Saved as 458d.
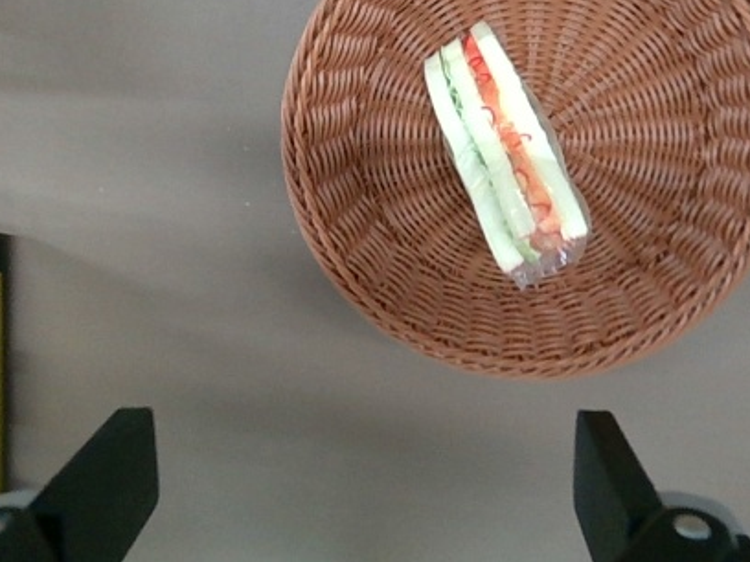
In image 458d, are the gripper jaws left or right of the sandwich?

left

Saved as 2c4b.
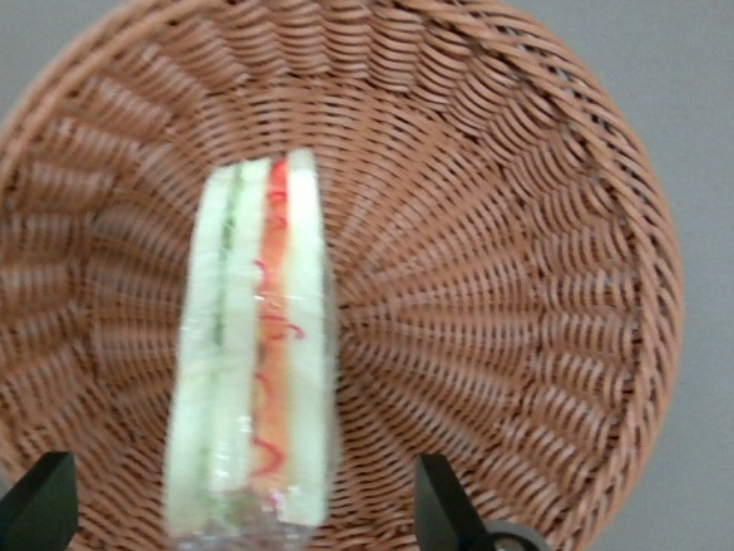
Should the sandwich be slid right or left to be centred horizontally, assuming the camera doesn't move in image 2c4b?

right

